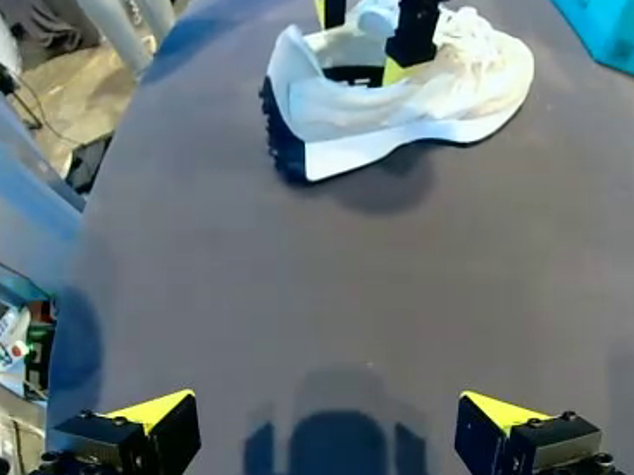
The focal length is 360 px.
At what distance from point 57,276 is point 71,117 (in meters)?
1.48

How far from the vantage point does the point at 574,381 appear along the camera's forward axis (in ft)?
0.71

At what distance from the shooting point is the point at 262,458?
22.0cm

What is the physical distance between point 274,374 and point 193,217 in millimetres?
154

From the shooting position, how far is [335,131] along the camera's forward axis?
0.27 metres

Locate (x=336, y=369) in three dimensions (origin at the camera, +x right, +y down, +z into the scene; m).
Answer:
(0.014, 0.093, 0.244)

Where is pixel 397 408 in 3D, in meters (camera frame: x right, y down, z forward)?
(0.056, 0.119, 0.228)

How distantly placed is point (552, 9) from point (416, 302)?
0.60 meters

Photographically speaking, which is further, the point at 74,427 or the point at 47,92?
the point at 47,92

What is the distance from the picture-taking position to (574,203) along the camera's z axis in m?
0.28

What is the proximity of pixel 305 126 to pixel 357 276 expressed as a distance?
12.0 cm

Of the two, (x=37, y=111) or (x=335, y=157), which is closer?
(x=335, y=157)

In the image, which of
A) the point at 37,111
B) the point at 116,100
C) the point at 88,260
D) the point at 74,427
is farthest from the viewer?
the point at 37,111

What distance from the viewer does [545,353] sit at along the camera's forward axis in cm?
23.0

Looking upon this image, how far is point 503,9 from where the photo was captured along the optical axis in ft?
1.42

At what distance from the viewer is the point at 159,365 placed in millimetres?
254

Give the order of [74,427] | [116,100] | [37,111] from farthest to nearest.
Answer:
[37,111], [116,100], [74,427]

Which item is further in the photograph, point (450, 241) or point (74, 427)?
point (450, 241)

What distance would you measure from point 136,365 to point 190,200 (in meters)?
0.15

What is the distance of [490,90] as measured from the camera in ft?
0.92

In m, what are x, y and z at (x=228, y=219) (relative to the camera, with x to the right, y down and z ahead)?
(-0.076, -0.016, 0.304)

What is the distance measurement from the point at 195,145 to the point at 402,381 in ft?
0.95

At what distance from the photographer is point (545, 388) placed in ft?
0.72
